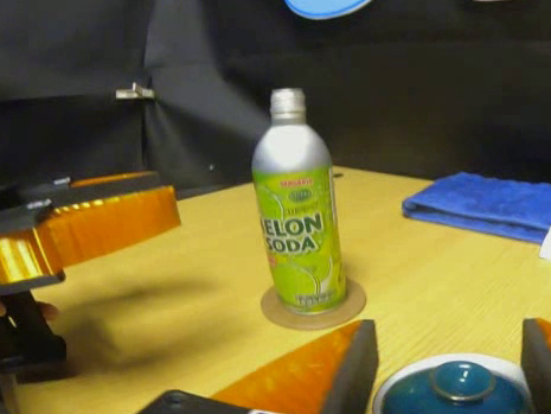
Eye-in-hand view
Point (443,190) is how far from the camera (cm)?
around 51.5 cm
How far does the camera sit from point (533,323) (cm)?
around 11.9 cm
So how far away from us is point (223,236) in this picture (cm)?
around 52.6 cm
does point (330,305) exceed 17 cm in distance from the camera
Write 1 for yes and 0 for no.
1
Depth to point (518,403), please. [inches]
around 3.9 in
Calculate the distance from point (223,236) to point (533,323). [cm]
around 44.1 cm
